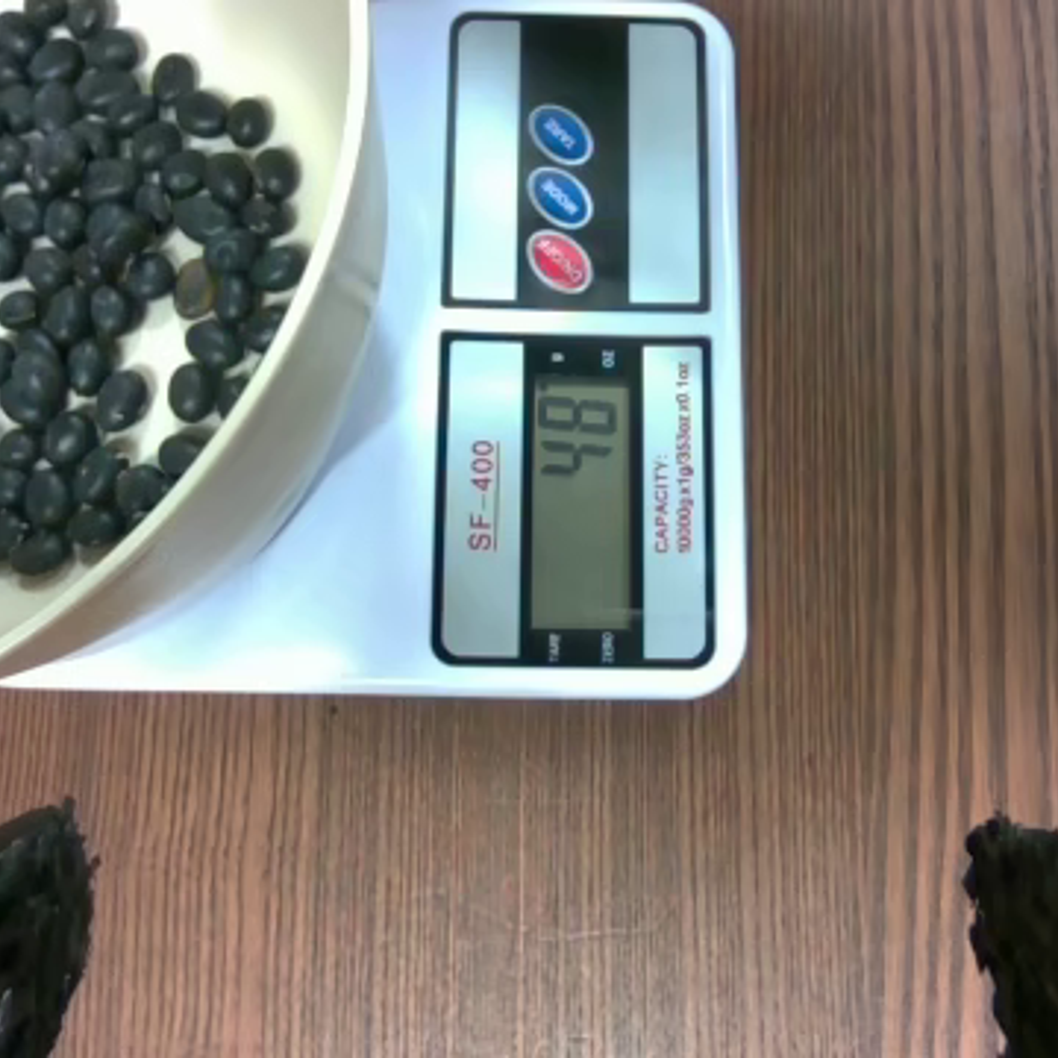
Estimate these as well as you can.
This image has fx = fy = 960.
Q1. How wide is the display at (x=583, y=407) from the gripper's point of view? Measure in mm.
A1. approx. 19mm

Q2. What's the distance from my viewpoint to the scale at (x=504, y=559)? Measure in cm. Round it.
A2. approx. 19cm

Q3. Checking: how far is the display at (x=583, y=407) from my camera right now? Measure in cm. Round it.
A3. approx. 20cm

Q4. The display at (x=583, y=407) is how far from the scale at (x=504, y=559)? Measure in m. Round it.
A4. approx. 0.04m

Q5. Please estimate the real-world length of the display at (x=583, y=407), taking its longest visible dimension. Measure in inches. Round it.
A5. approx. 2in

